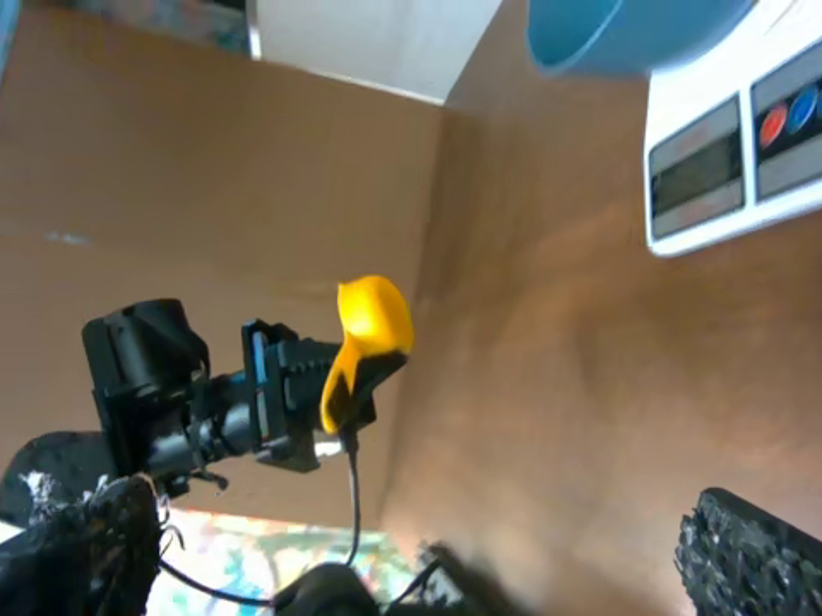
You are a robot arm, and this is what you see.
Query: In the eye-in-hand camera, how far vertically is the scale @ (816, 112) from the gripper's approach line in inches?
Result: up: 2 inches
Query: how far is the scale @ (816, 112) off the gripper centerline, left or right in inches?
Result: right: 6 inches
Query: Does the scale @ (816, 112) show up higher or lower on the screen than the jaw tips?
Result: higher
